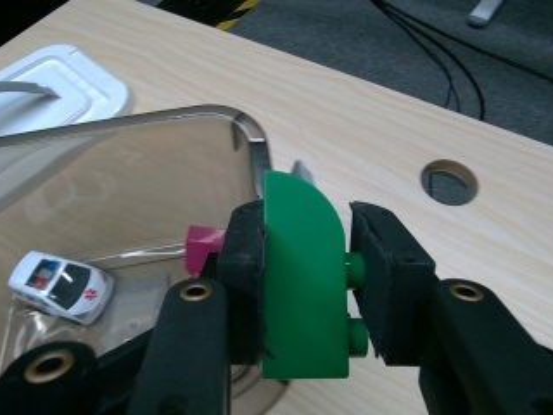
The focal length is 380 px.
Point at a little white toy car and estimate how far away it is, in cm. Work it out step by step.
Location: (66, 287)
Edges: (13, 272), (105, 301)
Span in pixels = √((105 − 13)² + (301 − 272)²) = 96 px
Physical span ≈ 6.5 cm
Distance from the camera = focal length × physical span ÷ span in pixels = 380 × 6.5 ÷ 96 = 25.7 cm
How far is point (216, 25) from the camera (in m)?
1.525
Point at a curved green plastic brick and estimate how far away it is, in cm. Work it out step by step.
Location: (305, 284)
Edges: (305, 184), (305, 377)
Span in pixels = 377 − 184 = 193 px
Physical span ≈ 4.5 cm
Distance from the camera = focal length × physical span ÷ span in pixels = 380 × 4.5 ÷ 193 = 8.9 cm
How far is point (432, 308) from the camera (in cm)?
7.0
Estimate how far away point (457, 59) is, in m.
1.339
